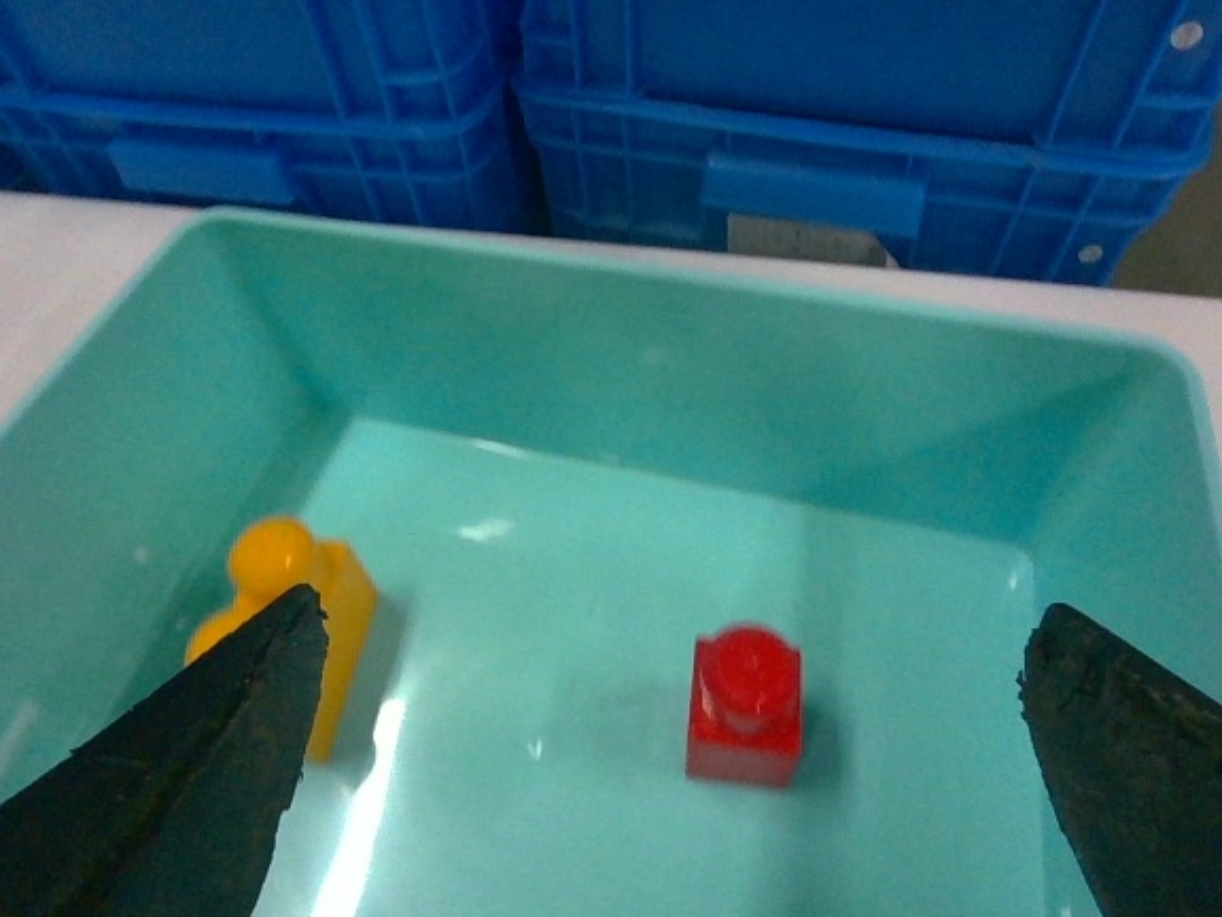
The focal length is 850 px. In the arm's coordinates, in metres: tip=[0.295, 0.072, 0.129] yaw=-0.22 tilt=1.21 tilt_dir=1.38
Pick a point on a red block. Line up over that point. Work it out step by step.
Red block: at (745, 724)
Spot straight below the gripper: (684, 908)
Gap right in the picture: about 0.019 m
Gap up in the picture: about 0.035 m
Picture right, in the arm's axes = (cos(yaw), sin(yaw)) = (cos(-0.22), sin(-0.22)) = (0.976, -0.218)
Picture up, in the arm's axes = (-sin(yaw), cos(yaw)) = (0.218, 0.976)
Move = gap right * picture right + gap up * picture up = 0.019 * (0.976, -0.218) + 0.035 * (0.218, 0.976) = (0.026, 0.030) m
New position = tip + move = (0.295, 0.072) + (0.026, 0.030) = (0.321, 0.102) m
Distance to move = sqrt(0.026^2 + 0.030^2) = 0.040 m
Lined up already (within 0.02 m)? 0.040 >= 0.02, so no
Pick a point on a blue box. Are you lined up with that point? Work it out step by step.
Blue box: at (641, 172)
Spot straight below the gripper: (684, 908)
Gap right in the picture: about -0.005 m
Gap up in the picture: about 0.328 m
Picture right, in the arm's axes = (cos(yaw), sin(yaw)) = (cos(-0.22), sin(-0.22)) = (0.976, -0.218)
Picture up, in the arm's axes = (-sin(yaw), cos(yaw)) = (0.218, 0.976)
Move = gap right * picture right + gap up * picture up = -0.005 * (0.976, -0.218) + 0.328 * (0.218, 0.976) = (0.067, 0.321) m
New position = tip + move = (0.295, 0.072) + (0.067, 0.321) = (0.362, 0.393) m
Distance to move = sqrt(0.067^2 + 0.321^2) = 0.328 m
Lined up (within 0.02 m)? 0.328 >= 0.02, so no
